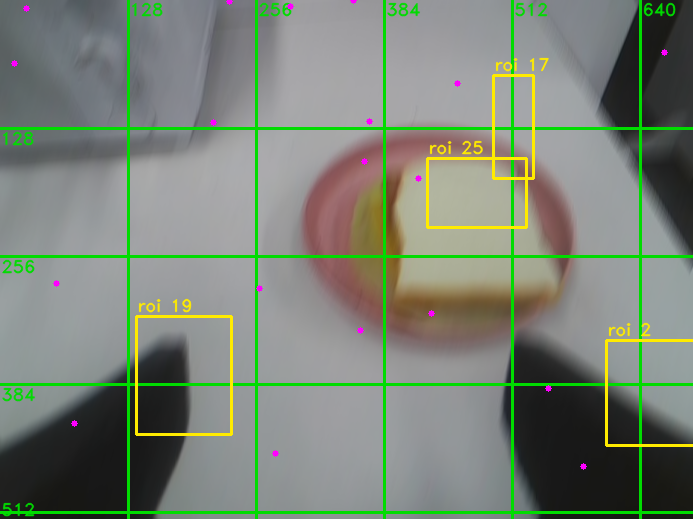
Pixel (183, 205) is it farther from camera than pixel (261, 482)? Yes
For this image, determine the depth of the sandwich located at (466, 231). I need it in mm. 387
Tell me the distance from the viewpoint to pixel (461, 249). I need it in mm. 377
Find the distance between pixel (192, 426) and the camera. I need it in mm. 358
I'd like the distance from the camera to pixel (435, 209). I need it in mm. 401
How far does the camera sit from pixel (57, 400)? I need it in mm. 373
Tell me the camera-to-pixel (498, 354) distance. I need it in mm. 382
